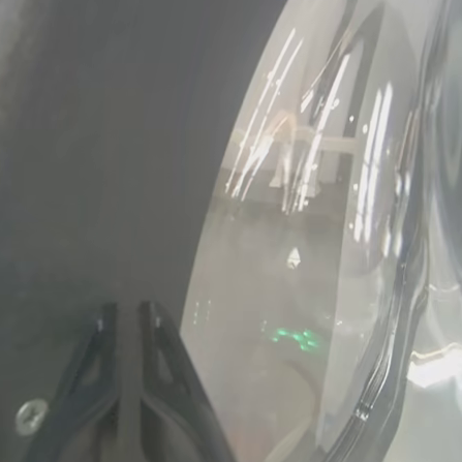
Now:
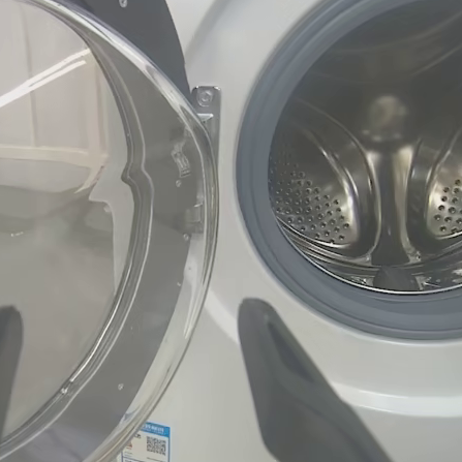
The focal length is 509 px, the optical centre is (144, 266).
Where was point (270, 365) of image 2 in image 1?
on the gripper
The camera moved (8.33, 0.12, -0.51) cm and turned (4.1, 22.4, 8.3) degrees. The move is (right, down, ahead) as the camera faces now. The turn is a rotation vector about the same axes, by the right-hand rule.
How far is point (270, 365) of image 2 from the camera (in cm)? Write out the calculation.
Same point in image 1: it moves with the camera, so can't triangulate
Estimated depth ≈ 8.8 cm
